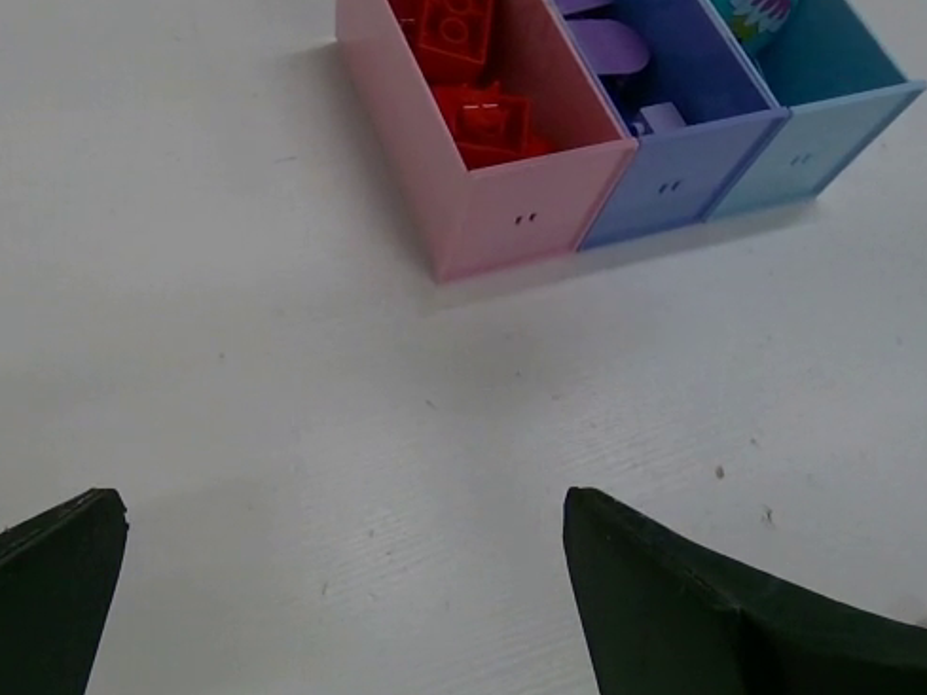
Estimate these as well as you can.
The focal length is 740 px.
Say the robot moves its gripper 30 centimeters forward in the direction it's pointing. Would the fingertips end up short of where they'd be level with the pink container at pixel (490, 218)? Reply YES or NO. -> NO
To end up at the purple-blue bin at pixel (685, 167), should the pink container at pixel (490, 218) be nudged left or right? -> Right
